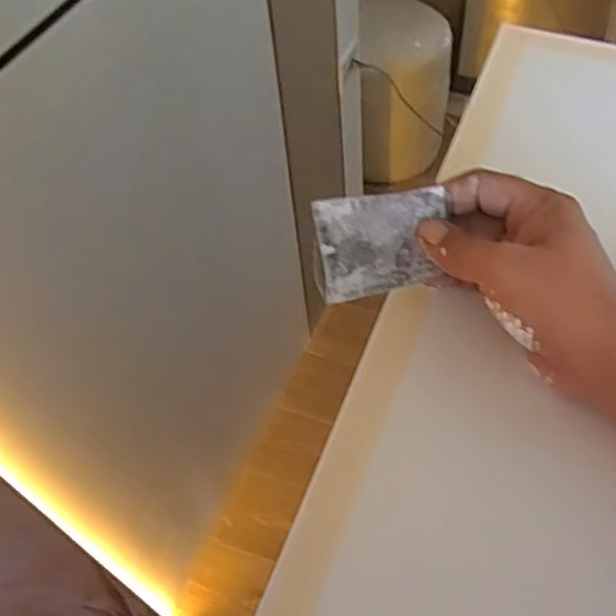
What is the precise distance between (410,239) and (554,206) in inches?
3.14

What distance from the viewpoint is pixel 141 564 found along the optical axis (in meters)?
1.468

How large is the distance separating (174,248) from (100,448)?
1.333 ft

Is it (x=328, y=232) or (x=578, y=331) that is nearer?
(x=578, y=331)

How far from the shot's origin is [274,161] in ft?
4.708

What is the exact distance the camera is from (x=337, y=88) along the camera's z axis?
167.1 cm

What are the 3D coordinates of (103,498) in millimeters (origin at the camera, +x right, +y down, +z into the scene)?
(-395, 388, 1357)

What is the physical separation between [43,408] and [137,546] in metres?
0.461

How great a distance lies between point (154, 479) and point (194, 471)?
4.28 inches

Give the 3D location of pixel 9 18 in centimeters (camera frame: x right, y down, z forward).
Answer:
(-28.6, -28.0, 75.5)

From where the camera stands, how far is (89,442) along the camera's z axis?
1280 mm

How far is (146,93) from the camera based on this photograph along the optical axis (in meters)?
1.096

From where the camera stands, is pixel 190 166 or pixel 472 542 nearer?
pixel 472 542

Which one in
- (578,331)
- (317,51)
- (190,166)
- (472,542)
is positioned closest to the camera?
(578,331)

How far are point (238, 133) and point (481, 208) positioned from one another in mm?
1019

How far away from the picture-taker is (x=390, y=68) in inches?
82.39

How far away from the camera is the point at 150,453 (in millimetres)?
1404

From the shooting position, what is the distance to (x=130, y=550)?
144.8 centimetres

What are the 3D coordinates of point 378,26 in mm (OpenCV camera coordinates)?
(232, -825, 2079)

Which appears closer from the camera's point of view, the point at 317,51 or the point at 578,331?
the point at 578,331

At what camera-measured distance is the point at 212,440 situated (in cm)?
150.0

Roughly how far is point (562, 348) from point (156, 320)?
42.11 inches

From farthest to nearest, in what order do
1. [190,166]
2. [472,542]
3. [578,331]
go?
[190,166] → [472,542] → [578,331]
